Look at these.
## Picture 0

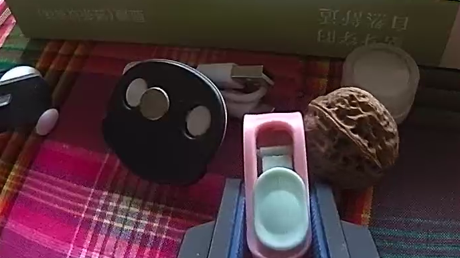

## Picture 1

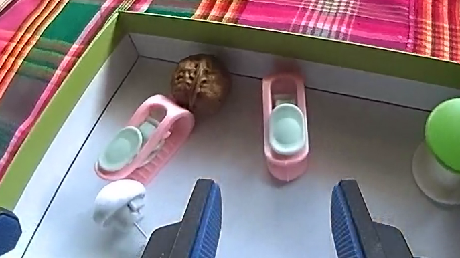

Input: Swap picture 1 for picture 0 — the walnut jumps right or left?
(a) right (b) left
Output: (a) right
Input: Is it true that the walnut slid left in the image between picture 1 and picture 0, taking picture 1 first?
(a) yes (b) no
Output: (b) no
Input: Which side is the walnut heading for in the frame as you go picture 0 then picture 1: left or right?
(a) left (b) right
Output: (a) left
